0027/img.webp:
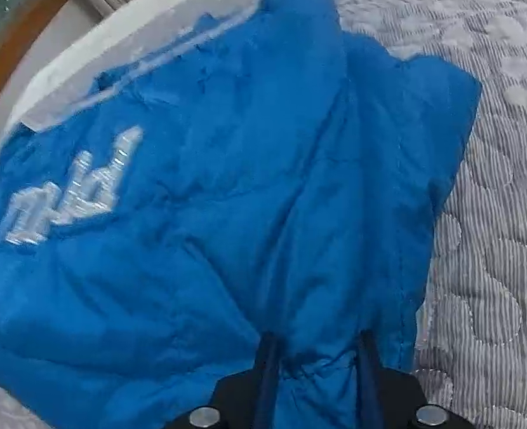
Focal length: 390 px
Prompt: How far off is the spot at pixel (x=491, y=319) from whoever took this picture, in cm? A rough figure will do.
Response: That's 12 cm.

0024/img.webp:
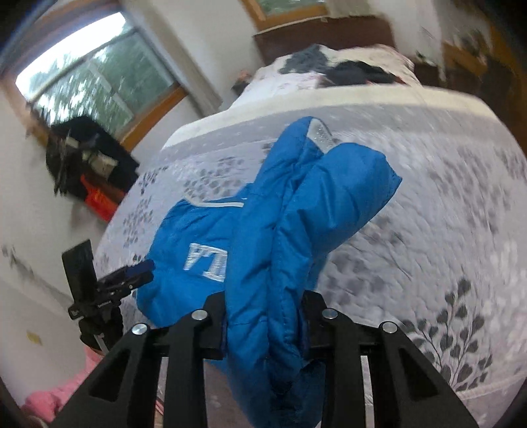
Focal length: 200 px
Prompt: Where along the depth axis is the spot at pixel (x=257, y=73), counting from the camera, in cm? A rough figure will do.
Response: The depth is 203 cm.

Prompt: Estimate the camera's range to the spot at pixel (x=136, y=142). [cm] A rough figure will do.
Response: 144 cm, roughly.

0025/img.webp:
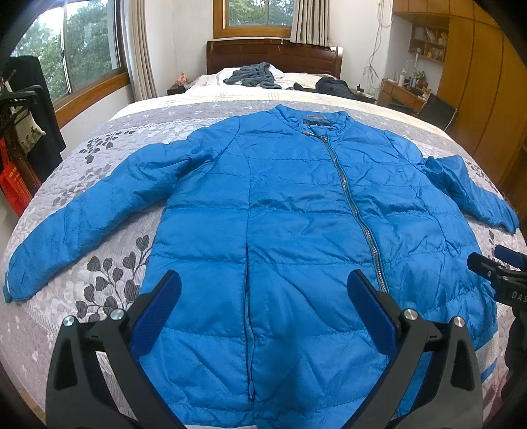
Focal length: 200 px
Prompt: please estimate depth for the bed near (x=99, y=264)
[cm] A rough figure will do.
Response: About 18 cm from the camera.

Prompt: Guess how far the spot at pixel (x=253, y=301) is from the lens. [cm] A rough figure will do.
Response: Roughly 15 cm from the viewpoint.

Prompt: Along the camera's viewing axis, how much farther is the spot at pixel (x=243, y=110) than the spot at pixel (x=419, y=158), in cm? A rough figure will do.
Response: Roughly 14 cm farther from the camera.

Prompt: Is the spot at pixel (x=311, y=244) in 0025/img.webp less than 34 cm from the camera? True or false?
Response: true

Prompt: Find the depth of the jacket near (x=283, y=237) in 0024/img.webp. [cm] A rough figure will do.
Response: That's 10 cm.

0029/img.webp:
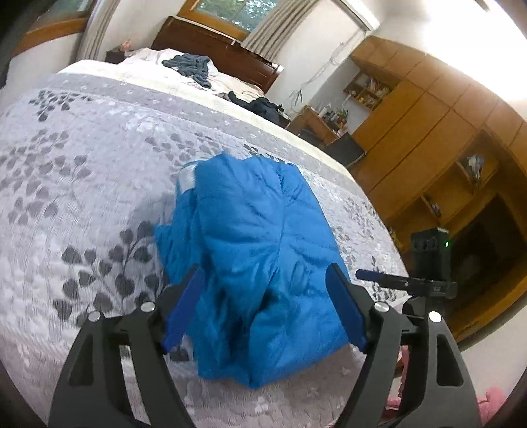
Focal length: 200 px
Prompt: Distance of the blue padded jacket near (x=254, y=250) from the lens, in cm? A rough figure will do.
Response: It's about 16 cm away.

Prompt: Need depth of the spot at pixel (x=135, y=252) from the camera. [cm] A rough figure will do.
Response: 19 cm or so.

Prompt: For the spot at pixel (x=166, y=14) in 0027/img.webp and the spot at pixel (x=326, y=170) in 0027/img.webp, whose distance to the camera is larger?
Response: The spot at pixel (x=166, y=14) in 0027/img.webp is farther.

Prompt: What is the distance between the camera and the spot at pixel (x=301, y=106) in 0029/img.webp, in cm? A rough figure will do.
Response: It's roughly 292 cm from the lens.

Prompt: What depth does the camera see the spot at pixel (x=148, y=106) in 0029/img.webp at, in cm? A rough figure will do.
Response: 37 cm.

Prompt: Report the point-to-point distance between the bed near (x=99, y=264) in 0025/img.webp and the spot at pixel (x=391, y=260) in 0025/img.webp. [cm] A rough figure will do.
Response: They're about 33 cm apart.

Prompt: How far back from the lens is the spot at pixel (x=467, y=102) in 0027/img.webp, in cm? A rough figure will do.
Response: 14 cm or so.

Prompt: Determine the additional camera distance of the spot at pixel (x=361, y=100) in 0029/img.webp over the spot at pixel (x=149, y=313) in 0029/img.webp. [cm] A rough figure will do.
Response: 246 cm.

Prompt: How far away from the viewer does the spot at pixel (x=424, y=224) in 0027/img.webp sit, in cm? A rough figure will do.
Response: Maybe 12 cm.

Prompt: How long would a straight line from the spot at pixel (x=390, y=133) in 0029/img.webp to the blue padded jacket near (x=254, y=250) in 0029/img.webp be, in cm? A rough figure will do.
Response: ~221 cm

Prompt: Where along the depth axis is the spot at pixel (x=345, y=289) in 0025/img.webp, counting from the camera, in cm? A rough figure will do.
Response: Around 16 cm.

